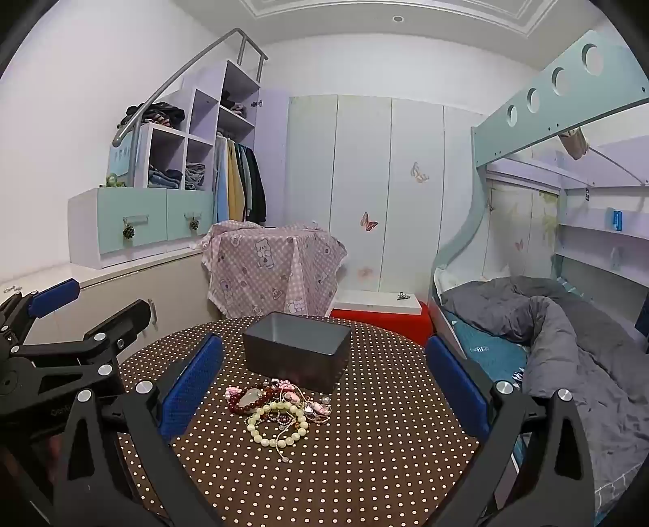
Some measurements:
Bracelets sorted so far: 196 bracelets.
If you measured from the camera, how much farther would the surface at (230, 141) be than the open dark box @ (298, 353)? Roughly 975 millimeters.
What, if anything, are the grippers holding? Nothing
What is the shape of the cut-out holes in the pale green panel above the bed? Round
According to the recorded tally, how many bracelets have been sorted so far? A total of 196 bracelets have been sorted so far.
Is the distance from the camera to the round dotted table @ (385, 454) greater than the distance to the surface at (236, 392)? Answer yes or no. No
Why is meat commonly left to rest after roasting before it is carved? Resting allows the meat to retain more of its juices when it is carved.
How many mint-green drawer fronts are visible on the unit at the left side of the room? There are two mint-green drawer fronts.
